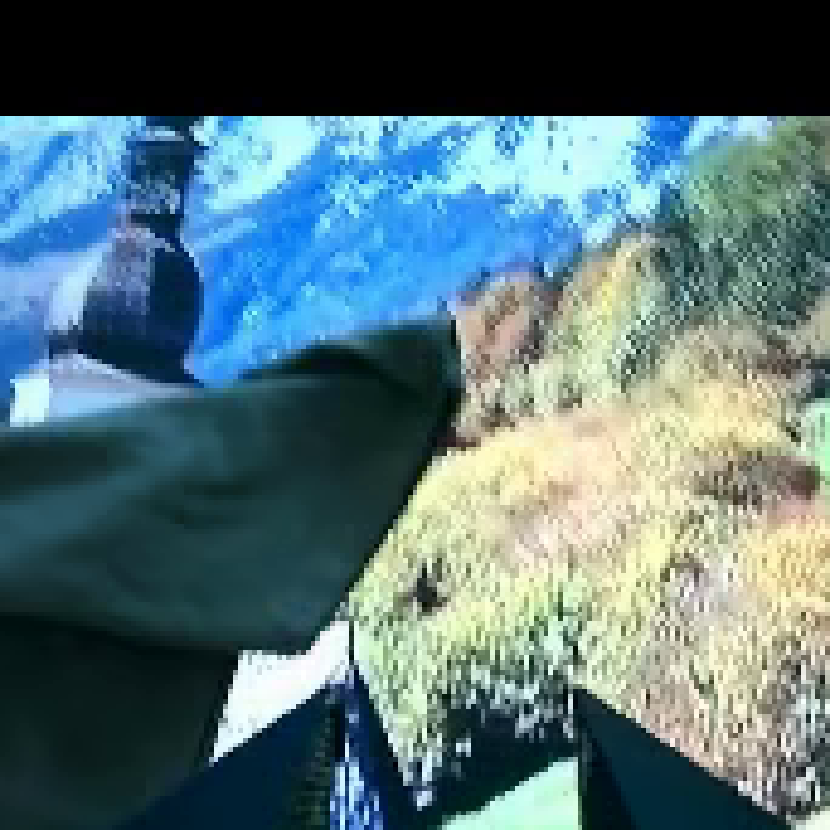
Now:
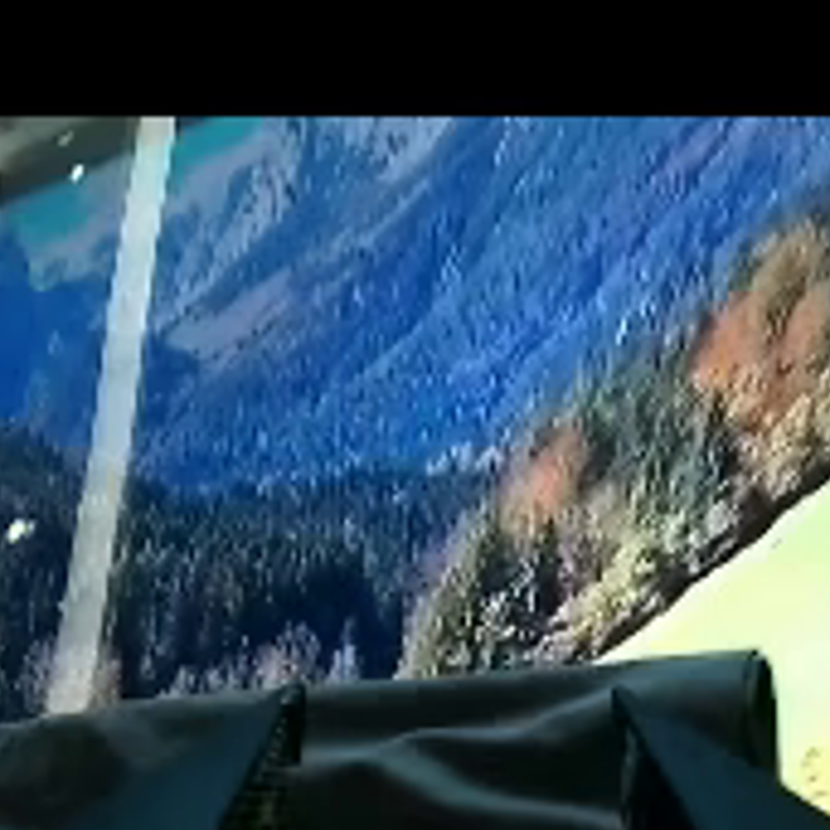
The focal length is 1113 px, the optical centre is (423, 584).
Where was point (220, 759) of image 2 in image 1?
on the gripper
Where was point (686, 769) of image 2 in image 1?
on the gripper
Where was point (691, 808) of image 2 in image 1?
on the gripper
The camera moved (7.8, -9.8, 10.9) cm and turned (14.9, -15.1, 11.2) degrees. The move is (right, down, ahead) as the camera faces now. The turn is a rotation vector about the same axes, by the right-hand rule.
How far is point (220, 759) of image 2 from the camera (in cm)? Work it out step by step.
Match in image 1: it moves with the camera, so can't triangulate
Depth ~ 14.1 cm
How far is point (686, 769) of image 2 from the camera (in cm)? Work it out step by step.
Match in image 1: it moves with the camera, so can't triangulate
Depth ~ 13.9 cm
